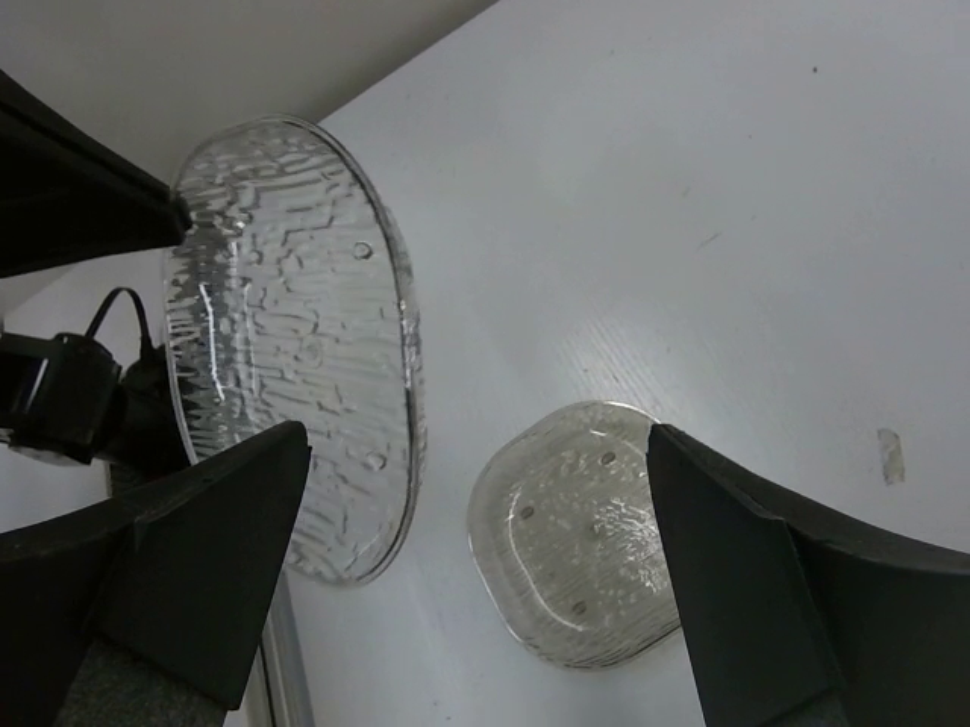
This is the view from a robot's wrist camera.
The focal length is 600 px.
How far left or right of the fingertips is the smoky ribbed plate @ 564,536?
right by 0.046 m
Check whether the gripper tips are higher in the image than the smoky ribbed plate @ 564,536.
yes
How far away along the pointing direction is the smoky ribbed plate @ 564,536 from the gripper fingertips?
approximately 0.071 m
